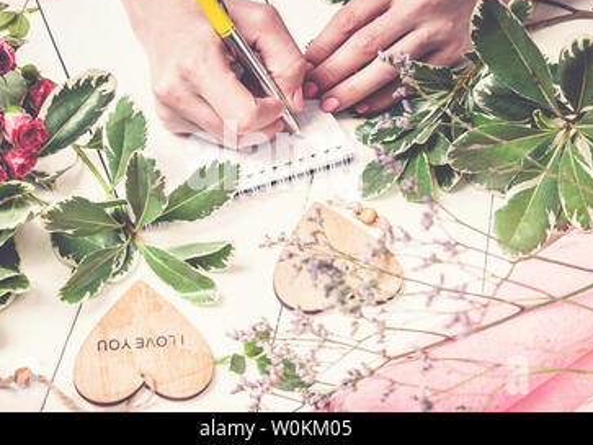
what depth is the yellow and black pen near (x=222, y=20) at
Measure in inches. No need to be exact.
22

What's the distance to the point at (x=226, y=197) from the camera position (inches)? No need to be exact.
22

please estimate depth for the point at (x=417, y=324)
Measure in inches. No need to be exact.
22

